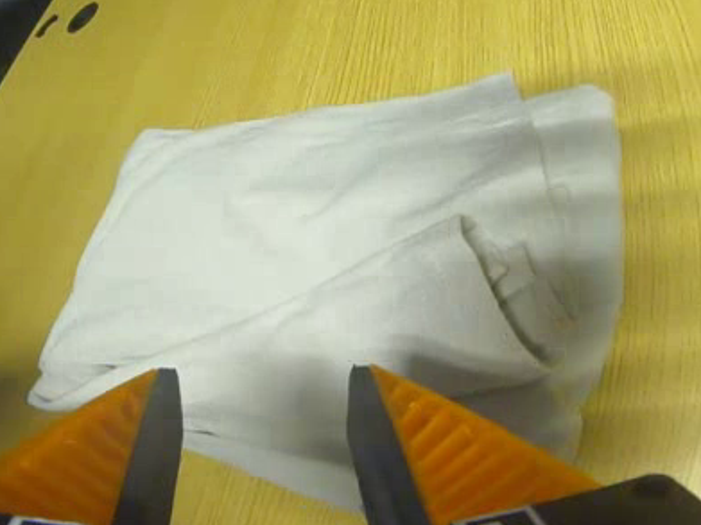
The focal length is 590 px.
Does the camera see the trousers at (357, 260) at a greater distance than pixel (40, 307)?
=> No
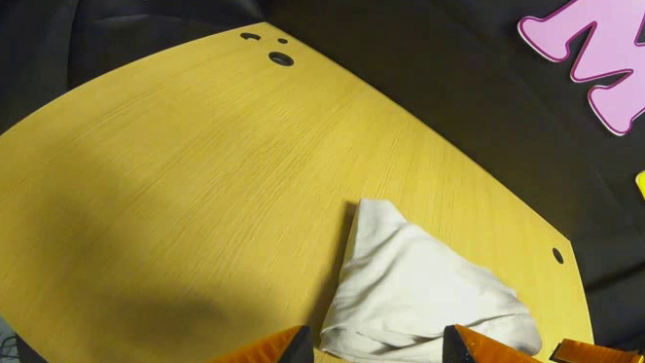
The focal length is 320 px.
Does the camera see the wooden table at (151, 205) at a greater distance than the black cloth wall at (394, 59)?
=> No
